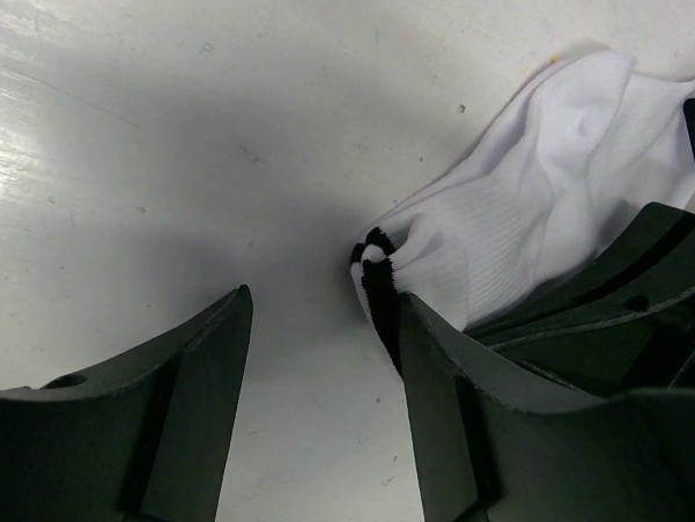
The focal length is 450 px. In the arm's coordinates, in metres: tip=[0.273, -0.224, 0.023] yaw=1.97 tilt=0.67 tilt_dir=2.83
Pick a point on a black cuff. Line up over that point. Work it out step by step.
Black cuff: pixel (375, 273)
Where the gripper would land: (307, 282)
Error right in the image: about 0.020 m
Error up in the image: about 0.004 m
Image right, in the arm's axes = (cos(yaw), sin(yaw)) = (cos(1.97), sin(1.97)) = (-0.389, 0.921)
Image up, in the arm's axes = (-sin(yaw), cos(yaw)) = (-0.921, -0.389)
Move = error right * image right + error up * image up = 0.020 * (-0.389, 0.921) + 0.004 * (-0.921, -0.389) = (-0.011, 0.017) m
New position = tip + move = (0.273, -0.224) + (-0.011, 0.017) = (0.262, -0.207) m
Length of the move = sqrt((-0.011)^2 + 0.017^2) = 0.02025 m
Lined up before the move (within 0.02 m)? 0.02025 >= 0.02, so no
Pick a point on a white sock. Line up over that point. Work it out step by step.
White sock: pixel (552, 198)
Where the gripper would land: (307, 282)
Error right in the image: about 0.112 m
Error up in the image: about 0.019 m
Image right, in the arm's axes = (cos(yaw), sin(yaw)) = (cos(1.97), sin(1.97)) = (-0.389, 0.921)
Image up, in the arm's axes = (-sin(yaw), cos(yaw)) = (-0.921, -0.389)
Move = error right * image right + error up * image up = 0.112 * (-0.389, 0.921) + 0.019 * (-0.921, -0.389) = (-0.061, 0.096) m
New position = tip + move = (0.273, -0.224) + (-0.061, 0.096) = (0.212, -0.128) m
Length of the move = sqrt((-0.061)^2 + 0.096^2) = 0.114 m
Lined up before the move (within 0.02 m)? 0.114 >= 0.02, so no
